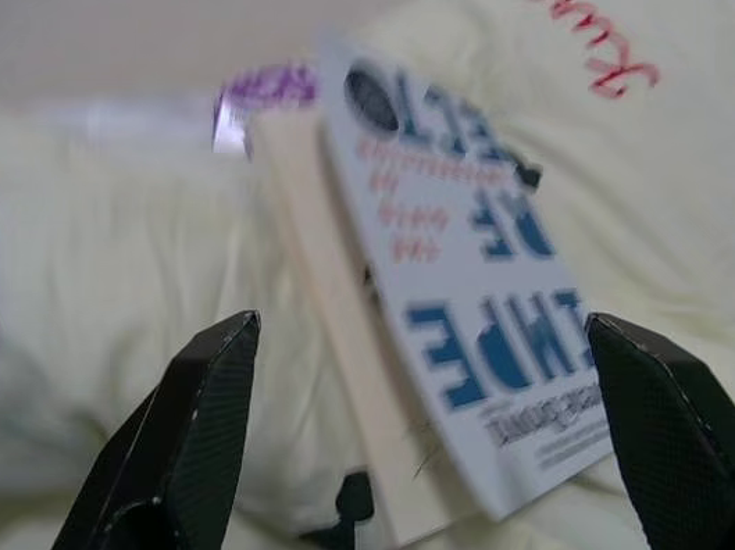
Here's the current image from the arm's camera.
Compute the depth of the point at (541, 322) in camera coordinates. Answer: 223 millimeters
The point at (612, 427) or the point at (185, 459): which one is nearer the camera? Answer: The point at (185, 459)
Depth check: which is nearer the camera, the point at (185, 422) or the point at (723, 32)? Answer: The point at (185, 422)
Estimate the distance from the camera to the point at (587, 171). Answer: 321 millimeters
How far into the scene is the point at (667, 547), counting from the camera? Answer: 83 millimeters
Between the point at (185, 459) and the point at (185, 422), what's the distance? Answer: 5 millimeters
